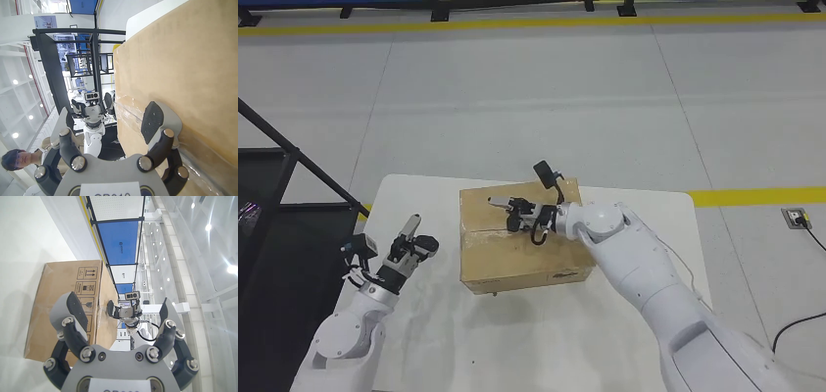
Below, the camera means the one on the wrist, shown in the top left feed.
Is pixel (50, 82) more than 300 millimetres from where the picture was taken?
yes

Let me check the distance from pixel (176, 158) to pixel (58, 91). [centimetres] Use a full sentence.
Pixel (176, 158) and pixel (58, 91) sit about 78.9 centimetres from each other.

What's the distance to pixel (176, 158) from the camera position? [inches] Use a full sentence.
In this image, the depth of pixel (176, 158) is roughly 2.7 inches.

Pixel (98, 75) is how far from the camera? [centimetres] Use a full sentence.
The depth of pixel (98, 75) is 66.4 centimetres.

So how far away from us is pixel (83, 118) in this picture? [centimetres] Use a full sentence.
The depth of pixel (83, 118) is 32.2 centimetres.

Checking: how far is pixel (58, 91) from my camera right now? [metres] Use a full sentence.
Pixel (58, 91) appears at a camera distance of 0.671 metres.

